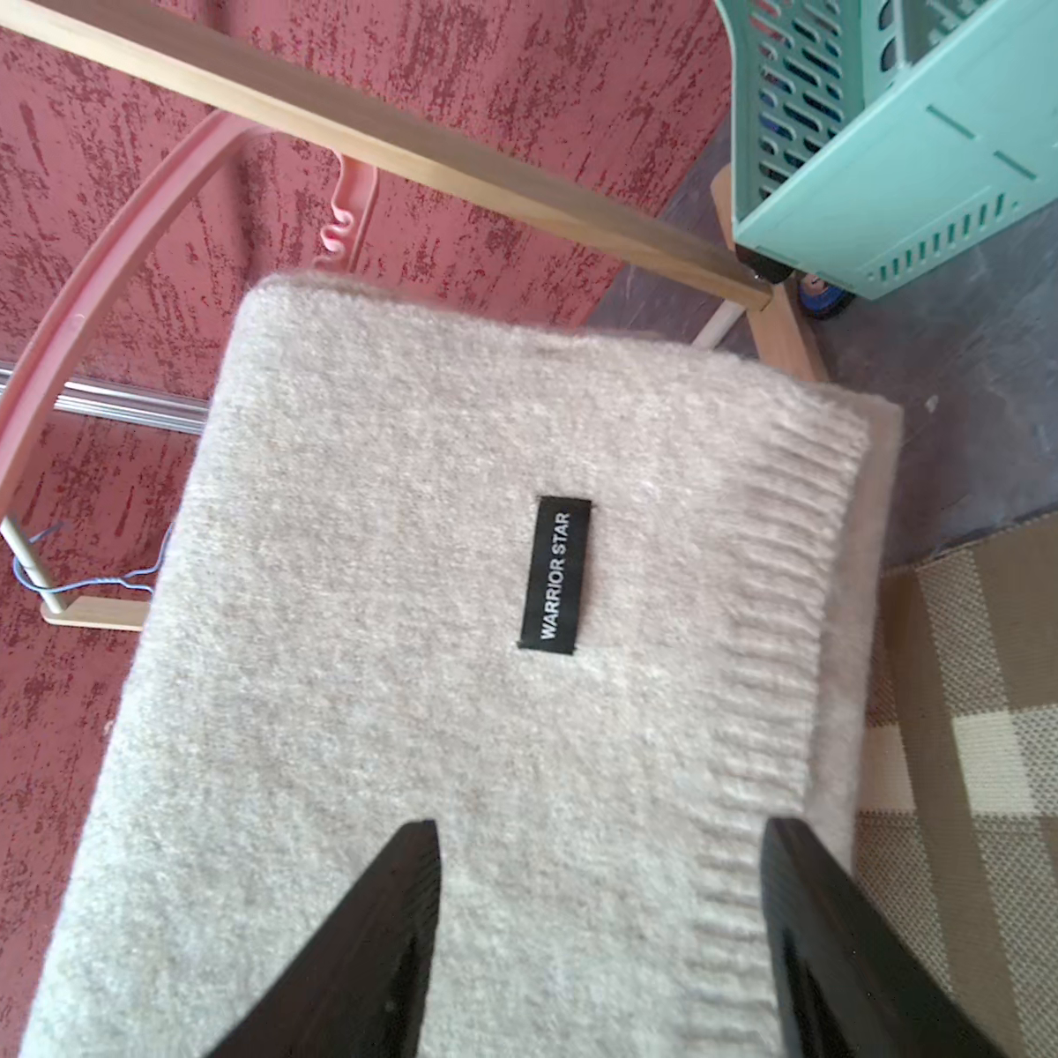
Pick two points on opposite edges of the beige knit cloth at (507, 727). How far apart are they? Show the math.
Physical size ≈ 23.8 cm
Edges: (135, 658), (856, 793)
Size in pixels = √((856 − 135)² + (793 − 658)²) = 734 px
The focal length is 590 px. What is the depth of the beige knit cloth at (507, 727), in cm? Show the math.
Depth = focal length × physical size / size in pixels = 590 × 23.8 / 734 = 19.1 cm
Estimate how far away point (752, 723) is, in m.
0.186
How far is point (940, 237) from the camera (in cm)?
24.7
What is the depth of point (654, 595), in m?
0.195
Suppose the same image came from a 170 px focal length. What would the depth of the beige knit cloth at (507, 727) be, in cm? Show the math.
Depth = focal length × physical size / size in pixels = 170 × 23.8 / 734 = 5.5 cm
